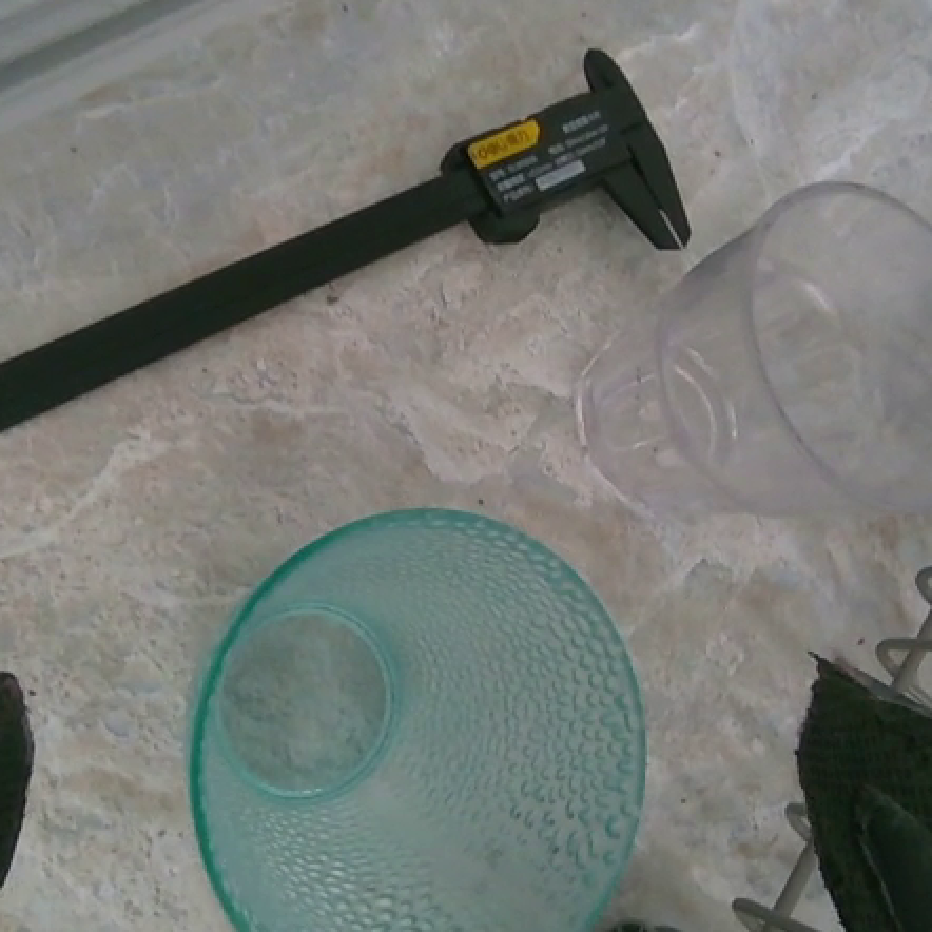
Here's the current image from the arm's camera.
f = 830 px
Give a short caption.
Caliper and two cups on a stone-look surface
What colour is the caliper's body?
Black
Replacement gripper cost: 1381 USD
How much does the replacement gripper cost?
1381 USD
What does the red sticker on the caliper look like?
The sticker on the caliper is yellow with dark writing, not red.
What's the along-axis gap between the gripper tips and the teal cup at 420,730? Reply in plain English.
Projected onto the approach axis, the distance from the fingertips to the teal cup at 420,730 comes to 8.4 cm.
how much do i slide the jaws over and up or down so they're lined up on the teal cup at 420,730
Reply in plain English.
Before approaching the teal cup at 420,730, the arm must first move 0.2 cm to the right and 9.4 cm down.
